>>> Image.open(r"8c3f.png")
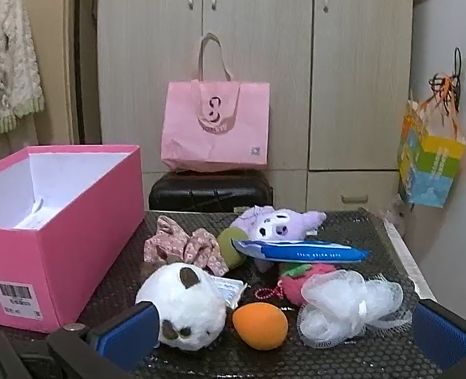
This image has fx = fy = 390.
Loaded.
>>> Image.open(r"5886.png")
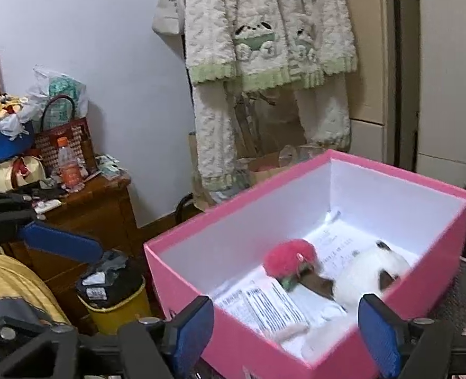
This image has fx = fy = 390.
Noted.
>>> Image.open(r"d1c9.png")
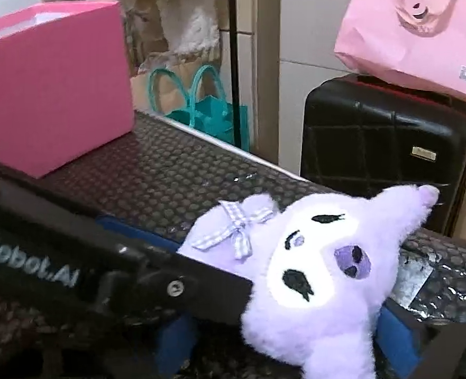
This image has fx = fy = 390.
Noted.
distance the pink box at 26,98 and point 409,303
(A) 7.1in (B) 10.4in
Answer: (B)
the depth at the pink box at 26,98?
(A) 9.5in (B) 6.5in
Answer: (A)
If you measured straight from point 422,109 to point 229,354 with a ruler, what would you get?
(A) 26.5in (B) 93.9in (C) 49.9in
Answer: (A)
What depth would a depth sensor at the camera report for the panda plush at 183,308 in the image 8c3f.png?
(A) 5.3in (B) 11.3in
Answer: (B)
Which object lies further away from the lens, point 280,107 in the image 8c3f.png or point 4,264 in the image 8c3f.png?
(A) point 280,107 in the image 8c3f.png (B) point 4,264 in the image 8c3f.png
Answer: (A)
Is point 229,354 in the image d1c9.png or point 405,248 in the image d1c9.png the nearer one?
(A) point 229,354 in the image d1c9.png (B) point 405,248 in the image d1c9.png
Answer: (A)
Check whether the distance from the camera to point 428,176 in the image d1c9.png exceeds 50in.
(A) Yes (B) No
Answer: (B)
